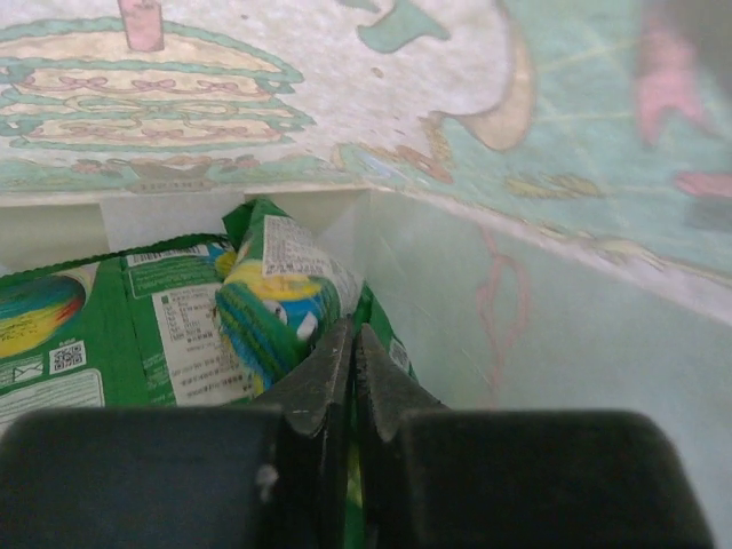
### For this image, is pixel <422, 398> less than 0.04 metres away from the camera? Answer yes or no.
no

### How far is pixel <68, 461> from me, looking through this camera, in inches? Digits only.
1.2

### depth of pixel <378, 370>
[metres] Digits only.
0.099

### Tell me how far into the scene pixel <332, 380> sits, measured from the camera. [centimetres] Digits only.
9.4

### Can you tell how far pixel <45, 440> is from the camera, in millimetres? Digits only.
32

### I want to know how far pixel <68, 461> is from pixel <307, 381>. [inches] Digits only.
2.5

